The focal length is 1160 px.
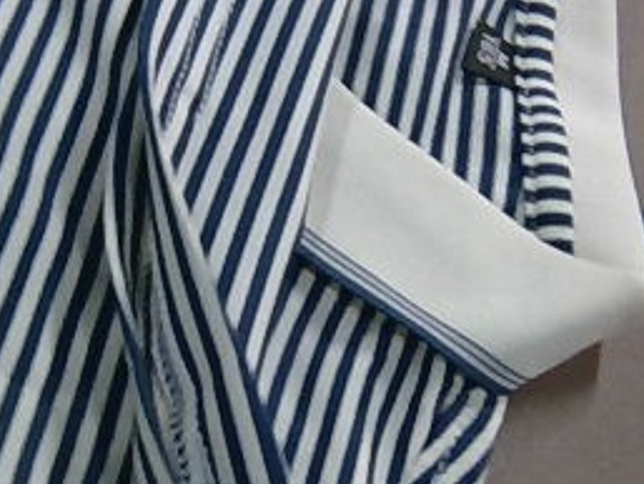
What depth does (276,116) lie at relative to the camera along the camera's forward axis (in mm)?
260

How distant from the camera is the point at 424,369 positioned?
0.244 meters

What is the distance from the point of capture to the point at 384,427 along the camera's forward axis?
0.239 meters

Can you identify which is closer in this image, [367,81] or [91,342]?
[91,342]

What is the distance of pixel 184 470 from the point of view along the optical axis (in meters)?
0.193

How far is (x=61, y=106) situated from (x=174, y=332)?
0.070 m

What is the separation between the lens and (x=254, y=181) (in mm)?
250

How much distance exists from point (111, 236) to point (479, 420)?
3.38 inches

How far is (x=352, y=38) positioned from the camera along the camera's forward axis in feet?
0.955

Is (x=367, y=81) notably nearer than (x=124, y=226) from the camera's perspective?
No

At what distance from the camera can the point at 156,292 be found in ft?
0.700

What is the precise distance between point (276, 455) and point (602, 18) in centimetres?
18.0

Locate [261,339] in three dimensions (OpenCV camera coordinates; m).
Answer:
(-0.012, 0.020, 0.231)

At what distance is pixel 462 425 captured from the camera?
24.3cm

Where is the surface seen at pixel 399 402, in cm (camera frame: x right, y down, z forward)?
(1.6, 3.4, 24.2)

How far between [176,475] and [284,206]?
0.074 metres

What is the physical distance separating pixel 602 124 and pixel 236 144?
101mm

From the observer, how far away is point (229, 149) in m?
0.253

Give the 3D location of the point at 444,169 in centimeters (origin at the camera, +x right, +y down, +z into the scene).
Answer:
(2.8, -1.6, 26.8)

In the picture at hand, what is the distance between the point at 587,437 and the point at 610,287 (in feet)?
0.110
